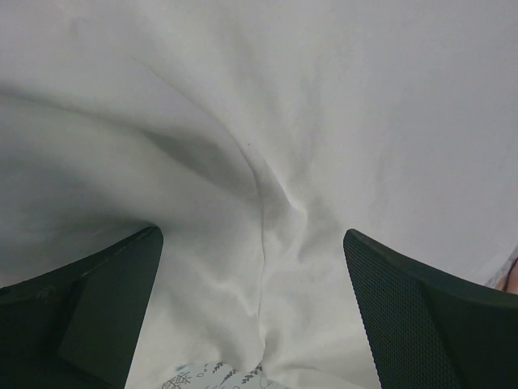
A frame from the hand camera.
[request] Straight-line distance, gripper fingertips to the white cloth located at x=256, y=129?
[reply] Looks like 5.3 centimeters.
